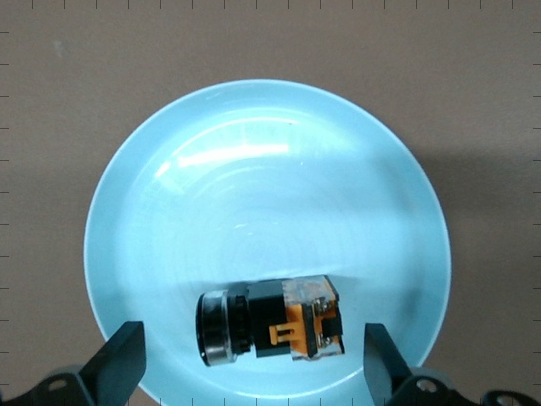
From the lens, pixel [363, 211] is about 19 centimeters away.
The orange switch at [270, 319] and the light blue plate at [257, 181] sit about 7 centimeters from each other.
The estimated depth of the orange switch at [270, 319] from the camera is 17 centimeters.
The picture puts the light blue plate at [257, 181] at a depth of 19 centimeters.
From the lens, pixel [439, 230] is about 18 centimeters away.
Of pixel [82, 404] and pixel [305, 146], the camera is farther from pixel [305, 146].
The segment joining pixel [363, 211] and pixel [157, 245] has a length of 11 centimeters.
